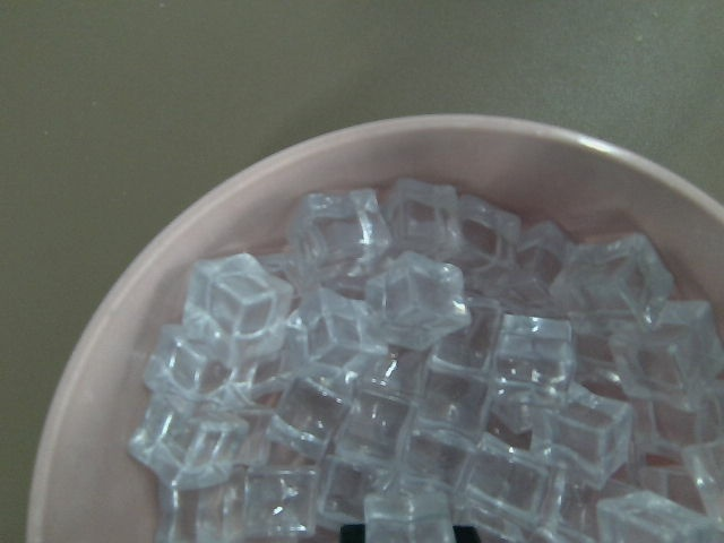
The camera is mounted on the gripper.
Checking: how far is the point at x=276, y=341 from my camera right now? A rough figure will do.
about 16cm
Of the point at x=101, y=328 and the point at x=319, y=31, which is a longer way from the camera?
the point at x=319, y=31
Is the point at x=579, y=94 nearer the camera than the point at x=302, y=501, or is it the reverse?
the point at x=302, y=501
distance from the point at x=220, y=75 to the point at x=302, y=501? A rough figure will do.
about 18cm
Depth of the point at x=220, y=75 from the viewer? A rough figure will do.
about 23cm
Give the depth of the point at x=490, y=46 relative to the camera. A rough figure will do.
about 23cm
